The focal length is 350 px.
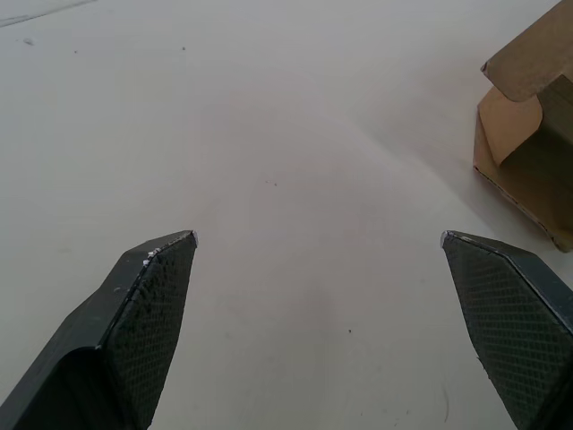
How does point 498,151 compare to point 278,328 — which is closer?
point 278,328

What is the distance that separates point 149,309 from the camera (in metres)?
0.068

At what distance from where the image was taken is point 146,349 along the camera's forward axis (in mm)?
66

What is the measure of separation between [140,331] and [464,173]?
0.558 feet

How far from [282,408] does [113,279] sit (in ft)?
0.230

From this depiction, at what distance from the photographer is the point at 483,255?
8.0 cm

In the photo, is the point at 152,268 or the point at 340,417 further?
the point at 340,417

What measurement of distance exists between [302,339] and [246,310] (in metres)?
0.022

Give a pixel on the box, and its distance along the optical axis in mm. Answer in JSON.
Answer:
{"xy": [528, 133], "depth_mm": 158}

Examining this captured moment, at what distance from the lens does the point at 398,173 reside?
0.568ft

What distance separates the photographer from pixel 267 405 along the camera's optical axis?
0.106 meters

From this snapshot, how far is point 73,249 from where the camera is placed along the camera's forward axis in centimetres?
12.4

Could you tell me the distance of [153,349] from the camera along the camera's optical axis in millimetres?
68

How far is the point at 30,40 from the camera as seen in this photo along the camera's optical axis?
179 mm

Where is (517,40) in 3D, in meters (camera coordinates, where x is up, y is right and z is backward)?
(0.070, 0.093, -0.140)

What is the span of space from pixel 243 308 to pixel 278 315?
0.51 inches

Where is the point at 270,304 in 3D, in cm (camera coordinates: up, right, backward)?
(-3.2, -0.6, -12.5)
